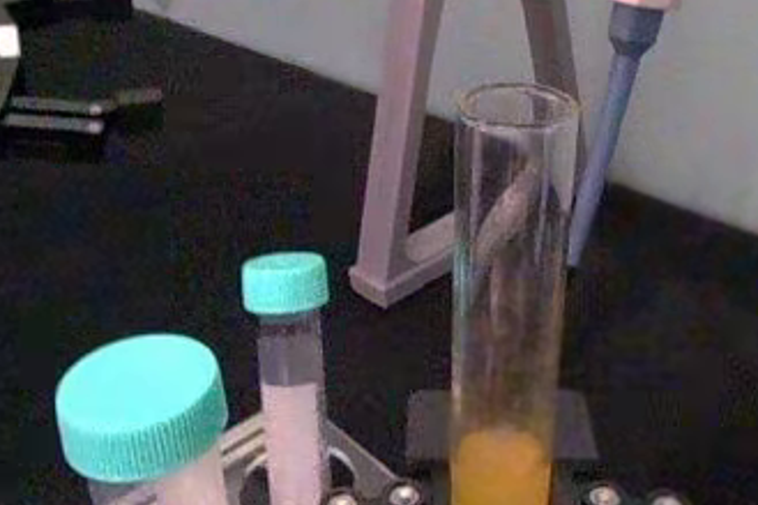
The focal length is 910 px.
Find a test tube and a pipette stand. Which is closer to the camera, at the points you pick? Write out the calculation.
Test tube: at (494, 257), depth ≈ 12.3 cm
Pipette stand: at (402, 259), depth ≈ 42.6 cm
Compare the depths: 12.3 < 42.6
Closer: test tube
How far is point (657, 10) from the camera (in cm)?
29.6
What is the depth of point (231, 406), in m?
0.36
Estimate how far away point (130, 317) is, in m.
0.42
